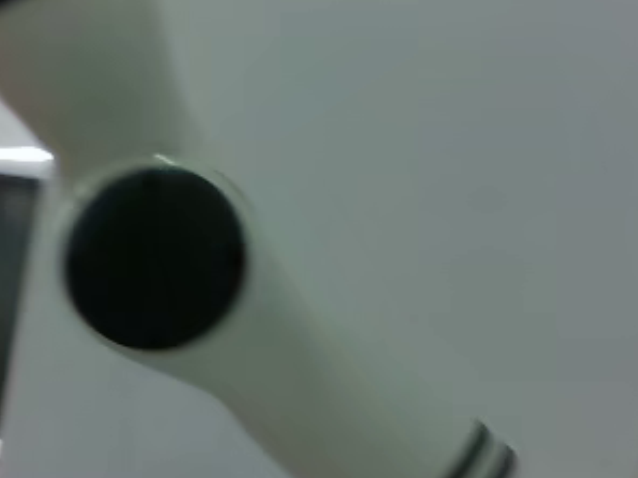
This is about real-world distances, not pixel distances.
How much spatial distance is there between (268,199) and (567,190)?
0.554 ft

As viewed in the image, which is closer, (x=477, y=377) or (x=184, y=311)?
(x=184, y=311)

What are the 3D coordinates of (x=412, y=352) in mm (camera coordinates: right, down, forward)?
(53, 64, 733)

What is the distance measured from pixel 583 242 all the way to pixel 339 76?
0.167m

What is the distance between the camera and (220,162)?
29.65 inches

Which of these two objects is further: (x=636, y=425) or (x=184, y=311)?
(x=636, y=425)

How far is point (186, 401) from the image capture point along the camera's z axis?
0.744m

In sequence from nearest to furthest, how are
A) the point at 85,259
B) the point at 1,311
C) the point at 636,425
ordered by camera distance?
the point at 85,259 < the point at 636,425 < the point at 1,311

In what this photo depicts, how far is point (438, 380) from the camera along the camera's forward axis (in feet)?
2.397

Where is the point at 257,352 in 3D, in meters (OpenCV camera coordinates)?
(-0.019, 0.035, 0.396)

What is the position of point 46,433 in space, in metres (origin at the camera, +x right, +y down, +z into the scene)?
(-0.158, 0.113, 0.751)

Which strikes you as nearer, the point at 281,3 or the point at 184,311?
the point at 184,311

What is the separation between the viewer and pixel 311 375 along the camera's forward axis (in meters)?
0.404

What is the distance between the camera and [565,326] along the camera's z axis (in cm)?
72.6

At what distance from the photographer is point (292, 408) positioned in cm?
40.5

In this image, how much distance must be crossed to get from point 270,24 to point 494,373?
0.782 ft

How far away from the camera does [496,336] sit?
0.730m

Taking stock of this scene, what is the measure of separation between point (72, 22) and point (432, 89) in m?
0.365

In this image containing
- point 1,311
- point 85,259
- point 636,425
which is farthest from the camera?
point 1,311

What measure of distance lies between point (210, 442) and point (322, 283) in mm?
112

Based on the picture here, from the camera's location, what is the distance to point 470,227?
73.6cm

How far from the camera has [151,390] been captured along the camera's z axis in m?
0.747

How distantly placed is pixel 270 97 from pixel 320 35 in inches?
1.81
